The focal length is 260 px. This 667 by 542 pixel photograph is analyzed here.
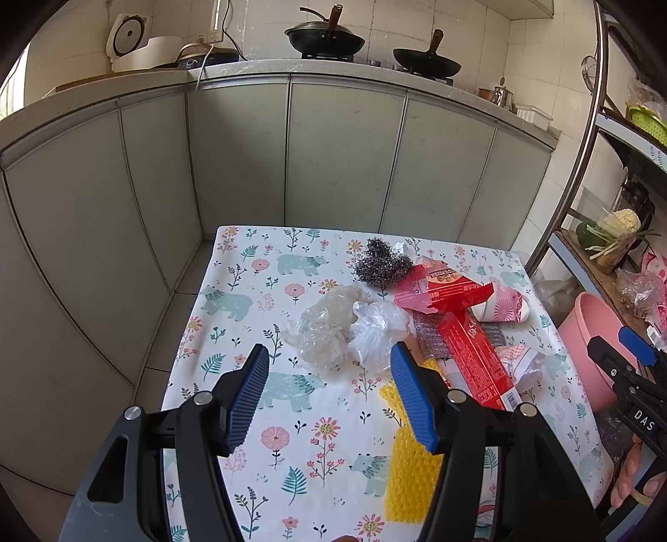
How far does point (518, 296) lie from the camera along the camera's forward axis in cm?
28.2

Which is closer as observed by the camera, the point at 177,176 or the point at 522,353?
the point at 522,353

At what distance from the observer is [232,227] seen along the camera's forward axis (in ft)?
1.167

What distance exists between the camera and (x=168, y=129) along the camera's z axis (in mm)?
599

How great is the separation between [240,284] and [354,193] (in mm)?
781

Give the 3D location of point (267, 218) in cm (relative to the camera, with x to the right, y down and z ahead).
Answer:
(-27.1, -27.1, 102.3)

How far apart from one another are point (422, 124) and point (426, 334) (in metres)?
0.830

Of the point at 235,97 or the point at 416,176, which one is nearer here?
the point at 235,97

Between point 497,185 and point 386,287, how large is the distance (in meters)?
0.995

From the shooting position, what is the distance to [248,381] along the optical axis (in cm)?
8.8

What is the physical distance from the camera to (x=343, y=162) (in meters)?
0.872

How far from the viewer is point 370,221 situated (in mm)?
1054

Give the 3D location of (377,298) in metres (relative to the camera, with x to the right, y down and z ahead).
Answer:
(0.054, 0.017, 0.302)

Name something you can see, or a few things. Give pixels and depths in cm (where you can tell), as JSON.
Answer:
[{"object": "pink paper cup", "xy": [505, 307], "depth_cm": 27.2}, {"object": "dark steel wool scourer", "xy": [382, 263], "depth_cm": 28.9}, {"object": "yellow foam net", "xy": [411, 475]}, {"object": "floral tablecloth", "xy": [250, 292], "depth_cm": 28.7}]

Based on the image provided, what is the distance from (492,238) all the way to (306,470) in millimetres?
1324

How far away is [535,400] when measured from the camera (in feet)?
0.683

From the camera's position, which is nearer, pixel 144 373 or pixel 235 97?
pixel 144 373

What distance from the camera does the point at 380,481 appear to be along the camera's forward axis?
0.157m
